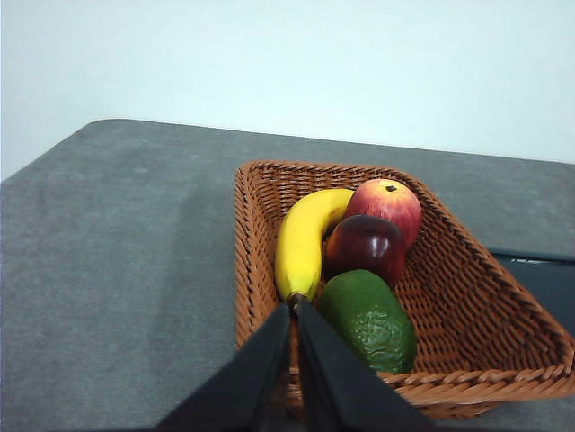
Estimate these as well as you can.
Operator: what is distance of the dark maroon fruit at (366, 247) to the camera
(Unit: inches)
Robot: Its depth is about 12.2 inches.
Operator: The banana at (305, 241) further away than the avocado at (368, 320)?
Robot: yes
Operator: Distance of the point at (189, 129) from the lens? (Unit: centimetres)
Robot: That's 70.6 centimetres.
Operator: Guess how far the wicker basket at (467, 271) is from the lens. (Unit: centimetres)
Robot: Approximately 32.0 centimetres.
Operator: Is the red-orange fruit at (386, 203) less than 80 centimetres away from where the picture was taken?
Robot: yes
